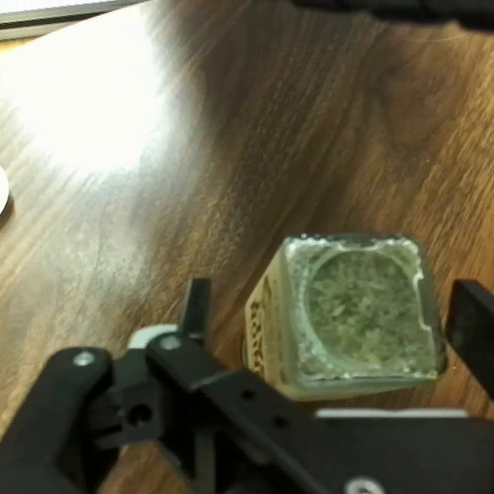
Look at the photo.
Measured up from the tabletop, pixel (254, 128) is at 0 millimetres.
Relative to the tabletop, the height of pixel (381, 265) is 103 millimetres.
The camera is 230 millimetres above the tabletop.
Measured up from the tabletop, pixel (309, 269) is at 104 millimetres.
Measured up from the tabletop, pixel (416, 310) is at 103 millimetres.
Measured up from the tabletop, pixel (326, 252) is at 104 millimetres.
